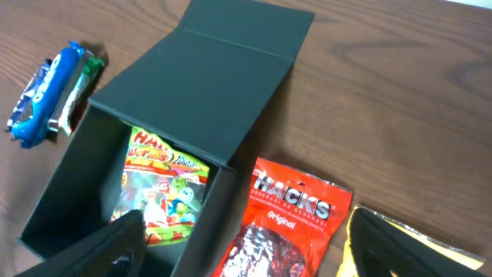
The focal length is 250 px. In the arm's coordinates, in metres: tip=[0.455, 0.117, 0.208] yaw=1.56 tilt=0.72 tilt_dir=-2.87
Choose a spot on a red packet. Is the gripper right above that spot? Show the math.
Red packet: pixel (296, 211)
Going straight down, the gripper lands at: (286, 212)
Gap right in the image: about 0.011 m
Gap up in the image: about 0.001 m
Image right, in the arm's axes = (cos(yaw), sin(yaw)) = (cos(1.56), sin(1.56)) = (0.011, 1.000)
Image up, in the arm's axes = (-sin(yaw), cos(yaw)) = (-1.000, 0.011)
Move = gap right * image right + gap up * image up = 0.011 * (0.011, 1.000) + 0.001 * (-1.000, 0.011) = (-0.001, 0.011) m
Target = tip + move = (0.455, 0.117) + (-0.001, 0.011) = (0.454, 0.128) m
Length of the move = sqrt((-0.001)^2 + 0.011^2) = 0.011 m
Lined up (within 0.02 m)? 0.011 < 0.02, so yes
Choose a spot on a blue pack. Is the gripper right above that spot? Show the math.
Blue pack: pixel (28, 128)
Going straight down, the gripper lands at: (286, 212)
Gap right in the image: about -0.386 m
Gap up in the image: about 0.120 m
Image right, in the arm's axes = (cos(yaw), sin(yaw)) = (cos(1.56), sin(1.56)) = (0.011, 1.000)
Image up, in the arm's axes = (-sin(yaw), cos(yaw)) = (-1.000, 0.011)
Move = gap right * image right + gap up * image up = -0.386 * (0.011, 1.000) + 0.120 * (-1.000, 0.011) = (-0.124, -0.385) m
Target = tip + move = (0.455, 0.117) + (-0.124, -0.385) = (0.331, -0.268) m
Length of the move = sqrt((-0.124)^2 + (-0.385)^2) = 0.404 m
Lined up (within 0.02 m)? 0.404 >= 0.02, so no
